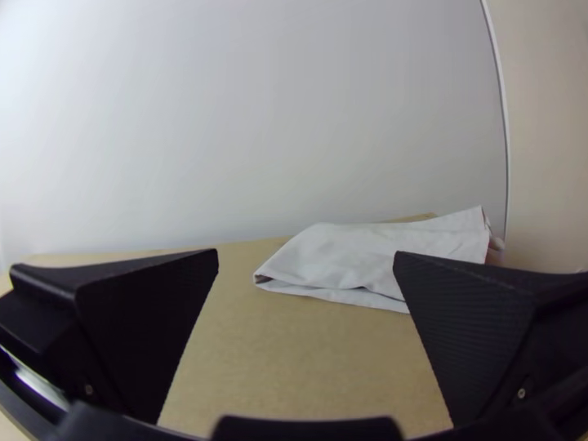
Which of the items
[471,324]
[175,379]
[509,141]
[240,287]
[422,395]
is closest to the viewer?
[471,324]

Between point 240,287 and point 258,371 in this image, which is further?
point 240,287

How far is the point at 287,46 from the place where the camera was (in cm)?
49.1

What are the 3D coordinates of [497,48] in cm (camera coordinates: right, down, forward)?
(51.6, -41.8, 46.7)

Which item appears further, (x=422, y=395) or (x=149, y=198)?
(x=149, y=198)

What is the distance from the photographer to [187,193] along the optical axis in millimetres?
592

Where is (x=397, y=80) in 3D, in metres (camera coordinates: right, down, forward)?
(0.218, -0.291, 0.509)

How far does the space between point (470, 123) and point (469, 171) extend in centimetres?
11.4

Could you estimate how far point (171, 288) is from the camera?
0.251 feet

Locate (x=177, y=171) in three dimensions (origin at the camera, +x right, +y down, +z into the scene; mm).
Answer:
(-258, -103, 577)

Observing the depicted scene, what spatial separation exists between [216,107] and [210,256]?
1.688 ft

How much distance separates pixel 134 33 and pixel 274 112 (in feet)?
1.350

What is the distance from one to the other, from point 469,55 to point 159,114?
2.403 feet

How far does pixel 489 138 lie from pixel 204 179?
67.9 cm

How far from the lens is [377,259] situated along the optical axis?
1.315ft

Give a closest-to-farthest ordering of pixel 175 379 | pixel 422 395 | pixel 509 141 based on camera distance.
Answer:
1. pixel 422 395
2. pixel 175 379
3. pixel 509 141

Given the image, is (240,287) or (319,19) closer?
(240,287)

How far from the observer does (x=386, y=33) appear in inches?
18.72

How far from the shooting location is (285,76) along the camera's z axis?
51.2 centimetres

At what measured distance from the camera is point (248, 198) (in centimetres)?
59.2

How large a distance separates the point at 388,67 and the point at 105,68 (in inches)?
26.40

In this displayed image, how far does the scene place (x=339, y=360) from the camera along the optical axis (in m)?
0.241

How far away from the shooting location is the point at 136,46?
48.4 centimetres
